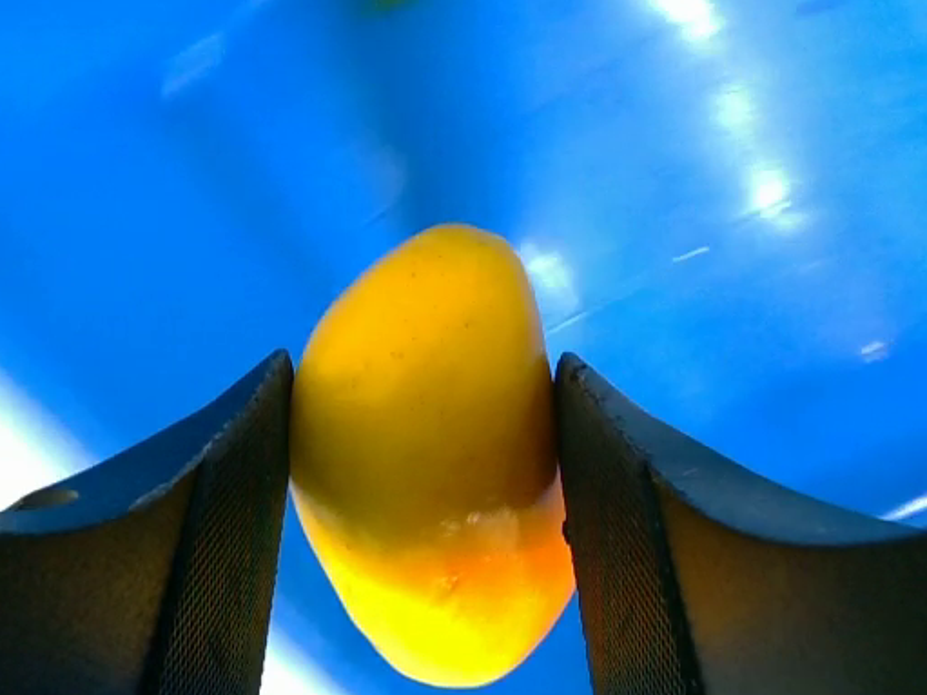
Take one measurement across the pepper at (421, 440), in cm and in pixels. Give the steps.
Real span ≈ 8.9 cm
Edge pixels: (399, 247), (450, 687)
Span in pixels = √((450 - 399)² + (687 - 247)²) = 443 px
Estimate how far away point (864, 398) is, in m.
0.286
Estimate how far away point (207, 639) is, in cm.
8.9
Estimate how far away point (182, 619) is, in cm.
8.0
